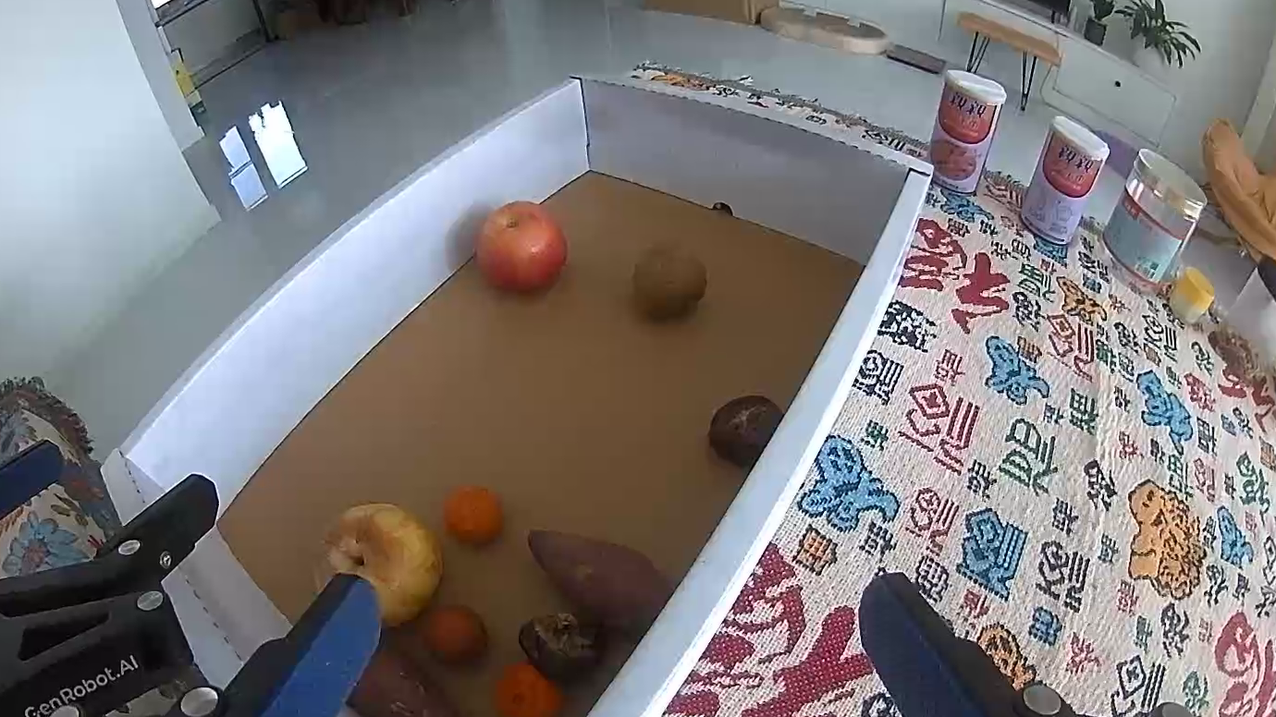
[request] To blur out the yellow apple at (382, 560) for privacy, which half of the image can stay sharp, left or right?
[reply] right
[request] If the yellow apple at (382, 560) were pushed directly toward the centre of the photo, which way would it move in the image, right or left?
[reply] right
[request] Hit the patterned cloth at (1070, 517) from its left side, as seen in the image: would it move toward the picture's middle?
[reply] no
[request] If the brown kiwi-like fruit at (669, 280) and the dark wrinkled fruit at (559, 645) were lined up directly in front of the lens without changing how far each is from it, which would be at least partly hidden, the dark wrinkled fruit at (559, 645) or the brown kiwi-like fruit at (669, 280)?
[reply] the brown kiwi-like fruit
